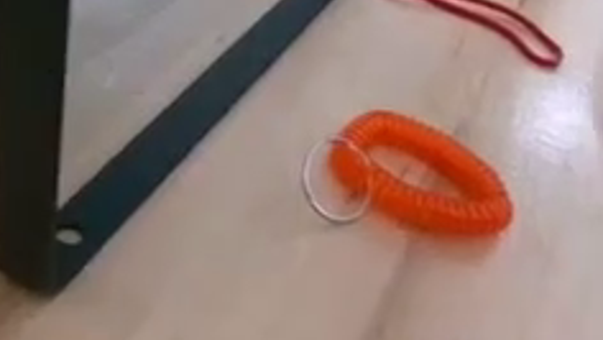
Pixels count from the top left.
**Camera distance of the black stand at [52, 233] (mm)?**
177 mm

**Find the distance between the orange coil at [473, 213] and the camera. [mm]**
251 mm

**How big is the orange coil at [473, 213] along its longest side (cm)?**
5.8 cm

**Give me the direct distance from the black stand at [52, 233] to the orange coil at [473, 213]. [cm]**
12.4 cm

